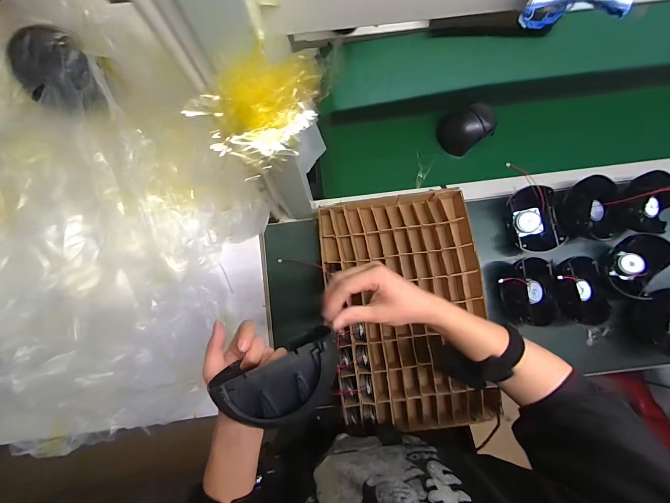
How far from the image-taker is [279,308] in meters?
0.671

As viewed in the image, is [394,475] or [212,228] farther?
[212,228]

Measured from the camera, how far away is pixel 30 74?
49.9cm

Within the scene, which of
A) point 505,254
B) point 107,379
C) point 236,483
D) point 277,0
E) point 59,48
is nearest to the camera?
point 277,0

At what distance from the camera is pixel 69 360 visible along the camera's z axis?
0.510 m

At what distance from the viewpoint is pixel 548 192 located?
2.039 ft

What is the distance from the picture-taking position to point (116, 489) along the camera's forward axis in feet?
3.338

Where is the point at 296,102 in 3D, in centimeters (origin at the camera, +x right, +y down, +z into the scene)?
(-3.1, -12.3, 25.9)

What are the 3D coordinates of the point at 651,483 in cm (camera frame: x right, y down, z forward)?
(25.3, 18.5, 25.1)

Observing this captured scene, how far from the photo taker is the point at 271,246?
690mm

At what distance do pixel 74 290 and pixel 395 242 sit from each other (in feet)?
1.905

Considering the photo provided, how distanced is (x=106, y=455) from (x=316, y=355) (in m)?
1.206

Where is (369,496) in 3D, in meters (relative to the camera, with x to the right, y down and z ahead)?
(0.036, 0.259, 0.332)

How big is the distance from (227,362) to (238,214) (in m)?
0.319

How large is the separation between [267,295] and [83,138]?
16.69 inches

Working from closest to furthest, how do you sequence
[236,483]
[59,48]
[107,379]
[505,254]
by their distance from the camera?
[236,483]
[59,48]
[107,379]
[505,254]

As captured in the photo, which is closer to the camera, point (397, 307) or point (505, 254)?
point (397, 307)

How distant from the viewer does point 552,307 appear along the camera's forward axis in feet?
2.038

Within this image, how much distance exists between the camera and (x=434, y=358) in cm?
60.3

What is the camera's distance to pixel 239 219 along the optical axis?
0.603 meters

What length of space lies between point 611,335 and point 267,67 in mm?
808

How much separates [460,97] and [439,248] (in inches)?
12.92

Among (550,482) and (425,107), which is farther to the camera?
(425,107)
